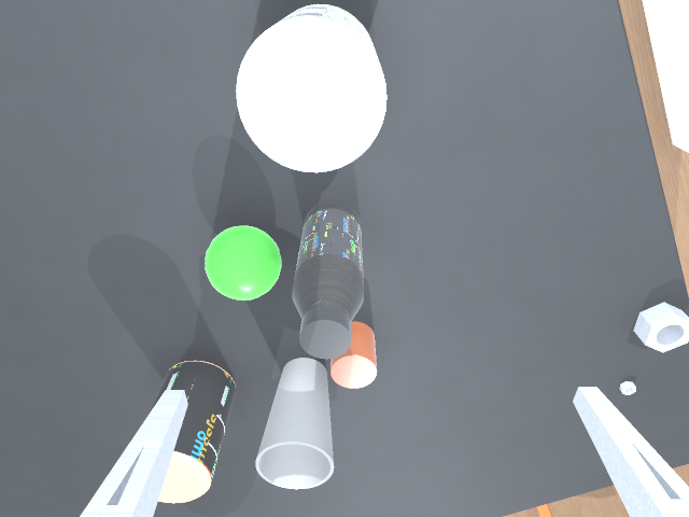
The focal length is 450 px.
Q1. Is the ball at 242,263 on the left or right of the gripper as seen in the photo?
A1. left

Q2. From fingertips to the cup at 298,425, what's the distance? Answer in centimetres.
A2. 29.9 centimetres

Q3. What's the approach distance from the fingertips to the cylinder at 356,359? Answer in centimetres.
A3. 21.7 centimetres

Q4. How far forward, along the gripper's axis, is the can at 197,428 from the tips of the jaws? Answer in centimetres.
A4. 18.8 centimetres

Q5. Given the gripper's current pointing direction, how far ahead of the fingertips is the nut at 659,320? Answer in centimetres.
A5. 24.1 centimetres

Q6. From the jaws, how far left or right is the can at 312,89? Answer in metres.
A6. left by 0.022 metres

